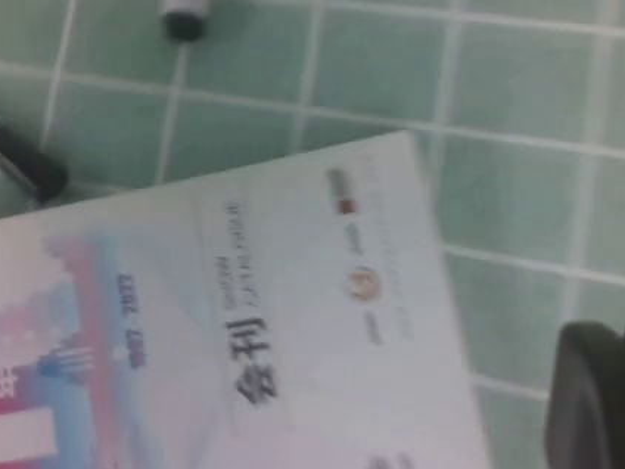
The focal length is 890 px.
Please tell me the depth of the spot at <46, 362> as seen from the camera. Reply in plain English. Along the camera's viewing axis, the spot at <46, 362> is 11.9 inches out.
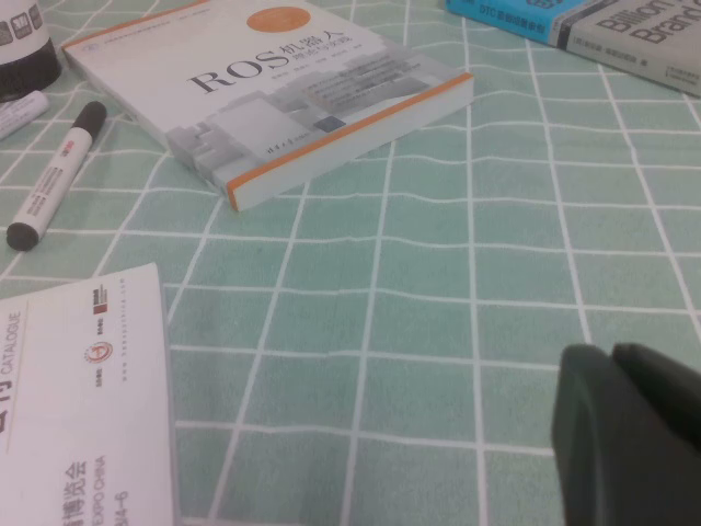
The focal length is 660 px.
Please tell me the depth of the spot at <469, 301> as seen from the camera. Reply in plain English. Along the camera's viewing axis, the spot at <469, 301> is 12.2 inches out.
